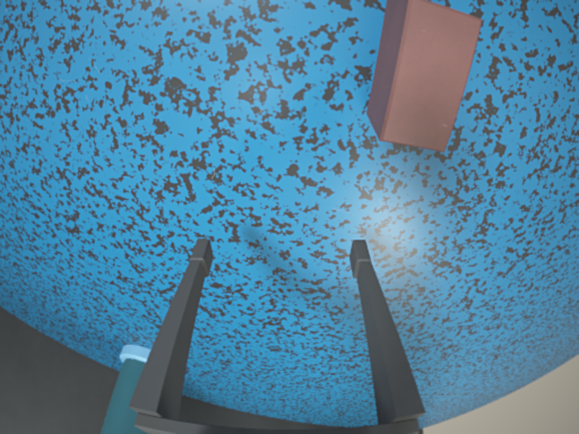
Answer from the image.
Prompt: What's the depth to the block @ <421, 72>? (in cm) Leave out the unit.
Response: 10.5

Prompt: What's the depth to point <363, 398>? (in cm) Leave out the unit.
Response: 47.4

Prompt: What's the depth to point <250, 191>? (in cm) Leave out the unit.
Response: 19.8

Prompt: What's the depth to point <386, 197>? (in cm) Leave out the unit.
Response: 19.3

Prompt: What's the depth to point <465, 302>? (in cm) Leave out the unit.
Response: 26.8

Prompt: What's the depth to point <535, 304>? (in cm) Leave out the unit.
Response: 27.5

